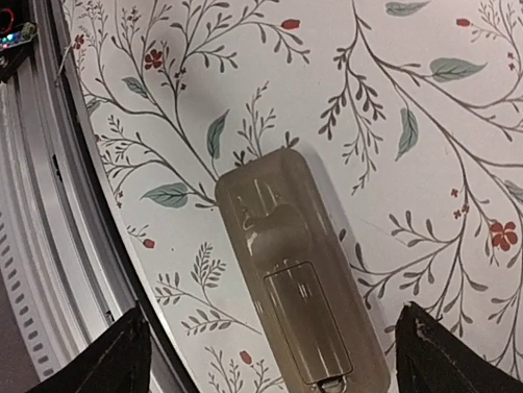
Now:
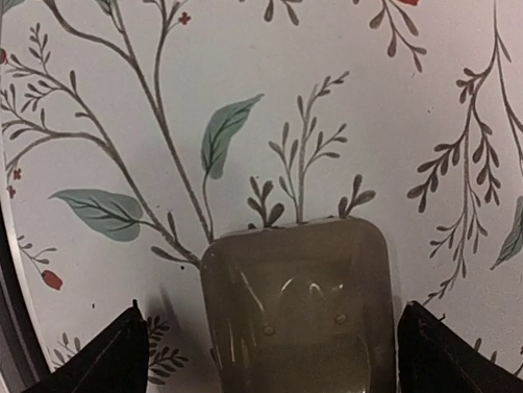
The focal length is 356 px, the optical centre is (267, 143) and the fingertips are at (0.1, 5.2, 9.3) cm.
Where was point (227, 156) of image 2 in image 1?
[220, 145]
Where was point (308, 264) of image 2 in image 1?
[257, 176]
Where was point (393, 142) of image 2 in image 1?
[301, 107]
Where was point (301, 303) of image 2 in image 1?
[258, 198]
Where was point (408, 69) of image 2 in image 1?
[301, 65]
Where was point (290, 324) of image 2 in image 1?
[255, 209]
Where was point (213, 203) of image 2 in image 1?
[219, 171]
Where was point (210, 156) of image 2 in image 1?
[212, 148]
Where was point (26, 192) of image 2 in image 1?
[127, 201]
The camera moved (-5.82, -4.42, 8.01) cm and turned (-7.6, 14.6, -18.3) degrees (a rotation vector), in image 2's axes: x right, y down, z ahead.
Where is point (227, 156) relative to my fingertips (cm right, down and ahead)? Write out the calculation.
Same point in image 1: (220, 145)
Lens distortion: small
Without the rotation = (220, 145) rotated by (7.6, -14.6, 18.3) degrees = (133, 65)
Shift in x = 133 − 227 = -94 px
Pixels from centre = 133 − 267 = -134 px
Depth = (focal length × move right − pixels from centre × move ahead) ÷ shift = (356 × (-5.82) − (-134) × 8.01) ÷ (-94) = (-2071.92 − (-1073.34)) ÷ (-94) = -998.58 ÷ (-94) = 10.6 cm
Right of the camera = (x − centre x) × depth ÷ focal length = (227 − 267) × 10.6 ÷ 356 = -1.2 cm
Down from the camera = (y − centre y) × depth ÷ focal length = (156 − 143) × 10.6 ÷ 356 = 0.4 cm
From the fingertips = (right, down, depth) − fingertips = (-1.2, 0.4, 10.6) − (0.1, 5.2, 9.3) = (-1.3, -4.8, 1.3) cm
Would the fingertips close on that exact spot? no
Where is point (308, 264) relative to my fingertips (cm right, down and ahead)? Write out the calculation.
Same point in image 1: (257, 176)
Lens distortion: small
Without the rotation = (257, 176) rotated by (7.6, -14.6, 18.3) degrees = (162, 110)
Shift in y = 110 − 264 = -154 px
Pixels from centre = 110 − 143 = -33 px
Depth = (focal length × move down − pixels from centre × move ahead) ÷ shift = (356 × (-4.42) − (-33) × 8.01) ÷ (-154) = (-1573.52 − (-264.33)) ÷ (-154) = -1309.19 ÷ (-154) = 8.5 cm
Right of the camera = (x − centre x) × depth ÷ focal length = (308 − 267) × 8.5 ÷ 356 = 1.0 cm
Down from the camera = (y − centre y) × depth ÷ focal length = (264 − 143) × 8.5 ÷ 356 = 2.9 cm
From the fingertips = (right, down, depth) − fingertips = (1.0, 2.9, 8.5) − (0.1, 5.2, 9.3) = (0.9, -2.3, -0.8) cm
Would the fingertips close on that exact spot? no
